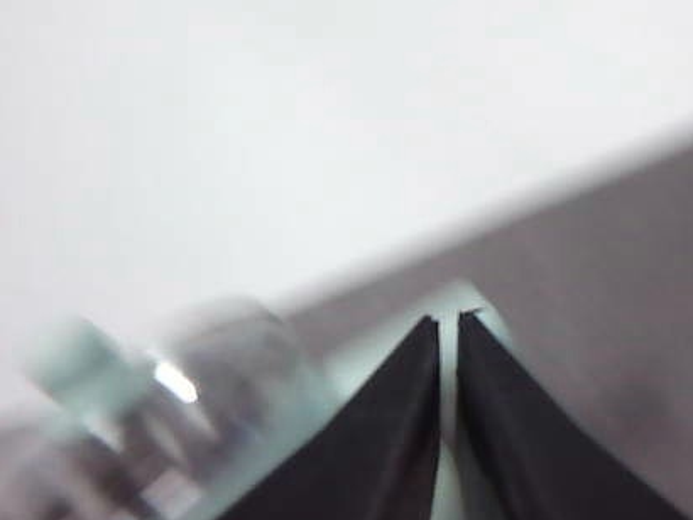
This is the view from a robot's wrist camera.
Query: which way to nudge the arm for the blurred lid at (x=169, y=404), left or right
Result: Left.
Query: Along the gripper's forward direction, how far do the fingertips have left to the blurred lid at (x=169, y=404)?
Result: Around 16.8 centimetres.
